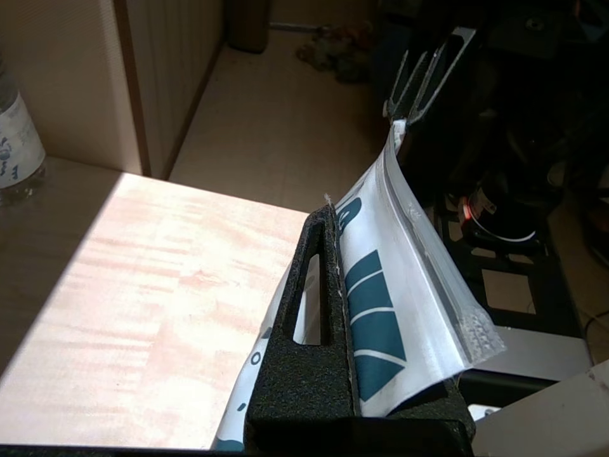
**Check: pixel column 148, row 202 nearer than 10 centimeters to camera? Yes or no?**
no

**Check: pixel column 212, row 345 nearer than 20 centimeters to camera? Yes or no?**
no

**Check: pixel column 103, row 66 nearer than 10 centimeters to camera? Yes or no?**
no

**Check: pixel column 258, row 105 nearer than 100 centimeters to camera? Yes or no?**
no

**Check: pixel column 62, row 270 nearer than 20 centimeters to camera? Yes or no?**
no

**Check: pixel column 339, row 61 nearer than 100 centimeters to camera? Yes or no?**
no

